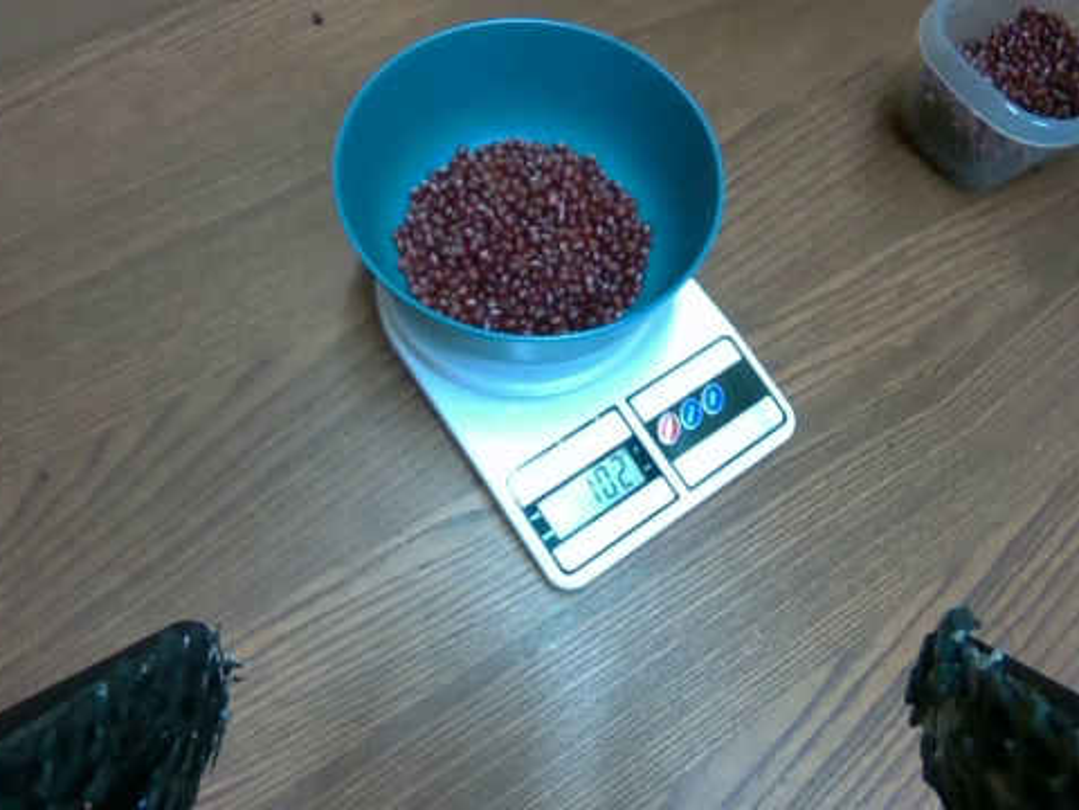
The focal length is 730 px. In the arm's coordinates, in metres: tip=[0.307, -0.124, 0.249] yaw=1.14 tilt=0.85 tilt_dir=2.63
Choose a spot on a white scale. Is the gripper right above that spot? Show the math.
White scale: at (605, 437)
Spot straight below the gripper: (525, 698)
Offset right in the image ≈ 0.034 m
Offset up in the image ≈ 0.119 m
Image right, in the arm's axes = (cos(yaw), sin(yaw)) = (cos(1.14), sin(1.14)) = (0.418, 0.909)
Image up, in the arm's axes = (-sin(yaw), cos(yaw)) = (-0.909, 0.418)
Move = offset right · image right + offset up · image up = 0.034 · (0.418, 0.909) + 0.119 · (-0.909, 0.418) = (-0.094, 0.081) m
Target = tip + move = (0.307, -0.124) + (-0.094, 0.081) = (0.213, -0.043) m
Distance to move = √((-0.094)² + 0.081²) = 0.124 m
Lined up (within 0.02 m)? 0.124 ≥ 0.02, so no
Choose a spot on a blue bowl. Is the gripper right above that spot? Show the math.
Blue bowl: at (536, 79)
Spot straight below the gripper: (525, 698)
Offset right in the image ≈ -0.008 m
Offset up in the image ≈ 0.283 m
Image right, in the arm's axes = (cos(yaw), sin(yaw)) = (cos(1.14), sin(1.14)) = (0.418, 0.909)
Image up, in the arm's axes = (-sin(yaw), cos(yaw)) = (-0.909, 0.418)
Move = offset right · image right + offset up · image up = -0.008 · (0.418, 0.909) + 0.283 · (-0.909, 0.418) = (-0.261, 0.111) m
Target = tip + move = (0.307, -0.124) + (-0.261, 0.111) = (0.046, -0.013) m
Distance to move = √((-0.261)² + 0.111²) = 0.284 m
Lined up (within 0.02 m)? 0.284 ≥ 0.02, so no
